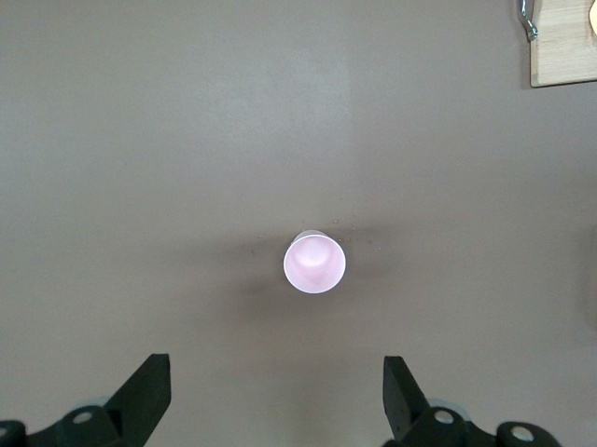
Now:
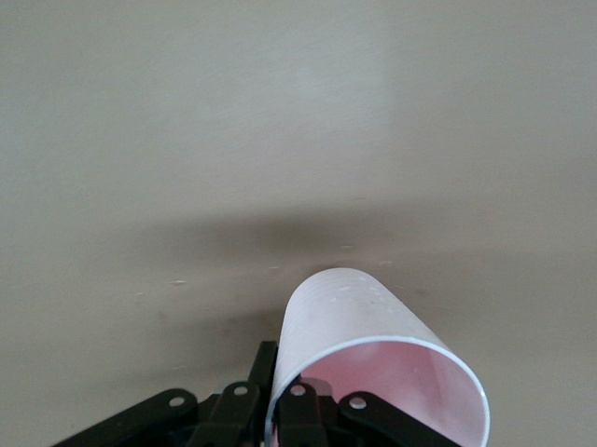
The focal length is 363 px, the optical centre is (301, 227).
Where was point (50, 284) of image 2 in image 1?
[206, 234]
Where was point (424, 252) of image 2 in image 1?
[373, 222]
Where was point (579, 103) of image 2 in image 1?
[439, 157]
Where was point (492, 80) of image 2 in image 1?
[401, 147]
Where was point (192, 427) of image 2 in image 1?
on the gripper
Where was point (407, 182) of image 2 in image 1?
[365, 191]
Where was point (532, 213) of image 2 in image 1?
[421, 205]
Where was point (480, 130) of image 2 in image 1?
[396, 168]
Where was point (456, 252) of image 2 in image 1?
[388, 222]
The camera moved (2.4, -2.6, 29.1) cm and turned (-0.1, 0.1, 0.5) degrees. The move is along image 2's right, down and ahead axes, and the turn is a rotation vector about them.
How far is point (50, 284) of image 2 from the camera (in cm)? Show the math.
In image 1: (206, 234)
Lens distortion: small
Without the rotation = (206, 234) rotated by (0.1, -0.1, -0.5) degrees = (205, 234)
Shift in x = 205 − 50 = 155 px
Pixels from centre = 205 − 301 = -96 px
Depth = (focal length × move right − pixels from centre × move ahead) / shift = (363 × 2.4 − (-96) × 29.1) / 155 = (871.2 − (-2793.6)) / 155 = 3664.8 / 155 = 23.6 cm
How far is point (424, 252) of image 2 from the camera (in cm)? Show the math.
In image 1: (373, 222)
Lens distortion: small
Without the rotation = (373, 222) rotated by (0.1, -0.1, -0.5) degrees = (372, 221)
Shift in x = 372 − 424 = -52 px
Pixels from centre = 372 − 301 = 71 px
Depth = (focal length × move right − pixels from centre × move ahead) / shift = (363 × 2.4 − 71 × 29.1) / (-52) = (871.2 − 2066.1) / (-52) = -1194.9 / (-52) = 23.0 cm
